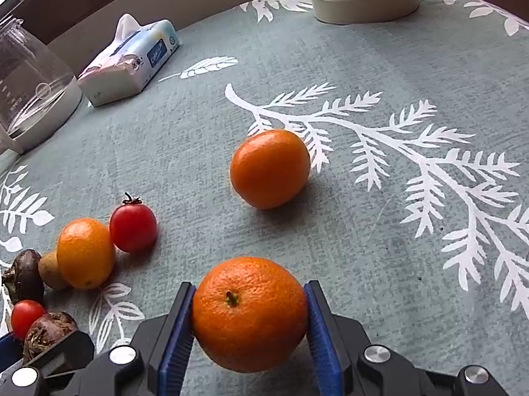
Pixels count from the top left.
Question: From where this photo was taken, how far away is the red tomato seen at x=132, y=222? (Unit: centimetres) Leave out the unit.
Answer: 18.5

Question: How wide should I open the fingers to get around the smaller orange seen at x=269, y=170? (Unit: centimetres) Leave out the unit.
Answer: 4.1

